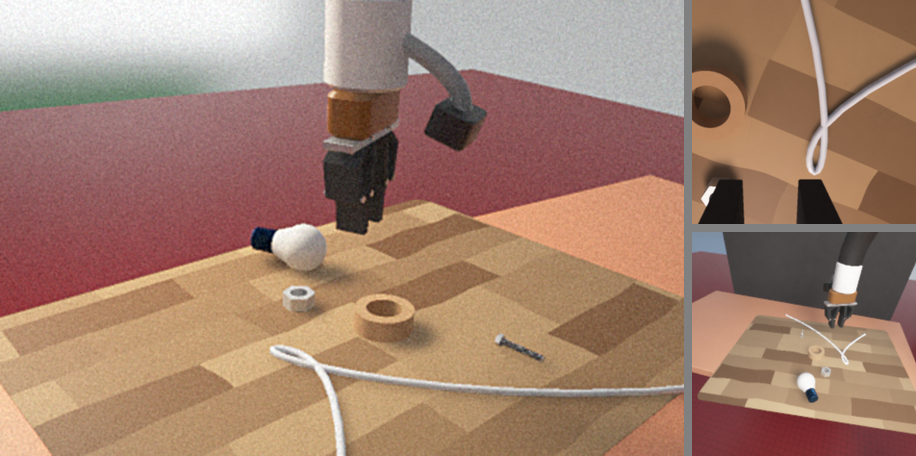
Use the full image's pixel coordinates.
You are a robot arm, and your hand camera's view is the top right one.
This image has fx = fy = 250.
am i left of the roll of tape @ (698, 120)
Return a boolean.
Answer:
False
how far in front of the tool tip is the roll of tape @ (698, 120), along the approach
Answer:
99 mm.
